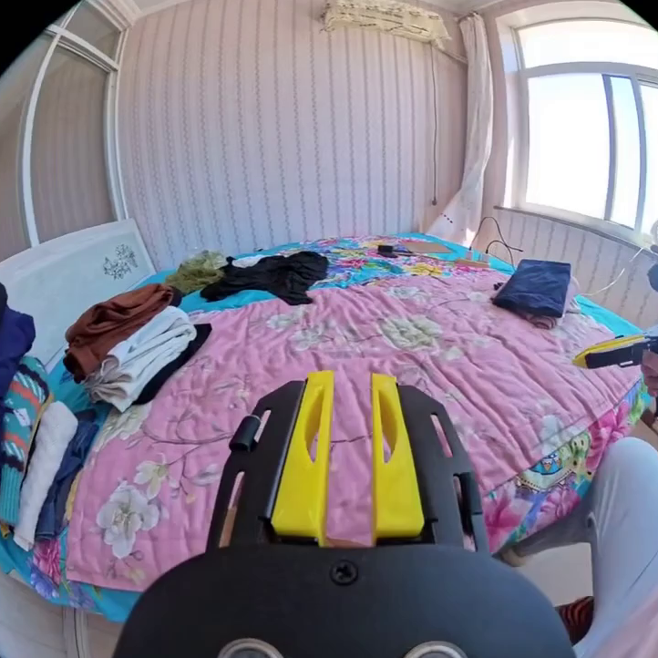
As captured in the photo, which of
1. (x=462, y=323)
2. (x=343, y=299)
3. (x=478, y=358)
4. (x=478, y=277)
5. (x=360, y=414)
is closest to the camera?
(x=360, y=414)

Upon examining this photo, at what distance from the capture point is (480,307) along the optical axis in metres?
0.759

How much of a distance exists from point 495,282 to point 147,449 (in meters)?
1.270

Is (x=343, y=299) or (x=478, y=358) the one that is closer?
(x=478, y=358)

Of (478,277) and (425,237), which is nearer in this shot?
(478,277)

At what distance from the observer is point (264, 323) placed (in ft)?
2.524

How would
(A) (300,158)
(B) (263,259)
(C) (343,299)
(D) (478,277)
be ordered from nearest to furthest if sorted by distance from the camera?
(C) (343,299)
(D) (478,277)
(B) (263,259)
(A) (300,158)

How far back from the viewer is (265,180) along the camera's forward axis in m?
1.774

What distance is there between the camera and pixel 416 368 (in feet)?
1.709

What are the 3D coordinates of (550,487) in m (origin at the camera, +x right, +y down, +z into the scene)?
(0.360, 0.244, 0.260)

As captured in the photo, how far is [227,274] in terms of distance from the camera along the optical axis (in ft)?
4.242

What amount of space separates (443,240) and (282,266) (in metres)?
1.350

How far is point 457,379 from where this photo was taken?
471 millimetres

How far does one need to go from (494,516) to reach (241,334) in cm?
72.1

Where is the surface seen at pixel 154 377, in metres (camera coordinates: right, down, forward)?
(-0.418, 0.099, 0.528)

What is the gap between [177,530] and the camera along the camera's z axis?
0.802ft

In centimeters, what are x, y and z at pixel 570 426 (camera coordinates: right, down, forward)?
(45.2, 16.4, 31.9)

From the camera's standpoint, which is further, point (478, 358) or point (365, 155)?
point (365, 155)

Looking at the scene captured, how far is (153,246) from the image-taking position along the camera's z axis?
173.1 centimetres

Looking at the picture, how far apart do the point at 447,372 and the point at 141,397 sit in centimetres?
68.9

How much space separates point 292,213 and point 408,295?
4.792 feet

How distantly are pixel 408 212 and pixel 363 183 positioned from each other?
48.6 cm

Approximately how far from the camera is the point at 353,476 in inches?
12.41
